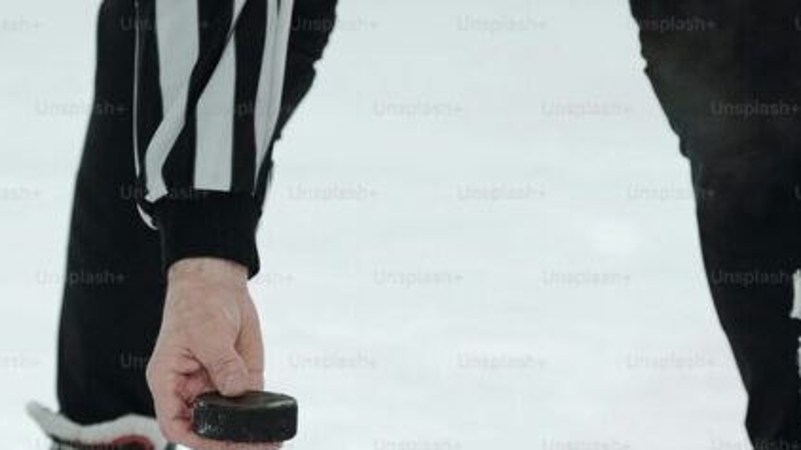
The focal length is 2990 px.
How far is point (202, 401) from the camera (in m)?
2.20
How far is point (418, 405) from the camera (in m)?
3.42
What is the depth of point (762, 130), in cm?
253.6
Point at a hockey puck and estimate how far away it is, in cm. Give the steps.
Location: (245, 418)
Edges: (190, 416), (298, 418)
Span in the image = sqrt((298 - 190)^2 + (418 - 416)^2) = 108 px
Actual span: about 7.9 cm
Depth = focal length * actual span / span in the image = 2990 * 7.9 / 108 = 218.7 cm
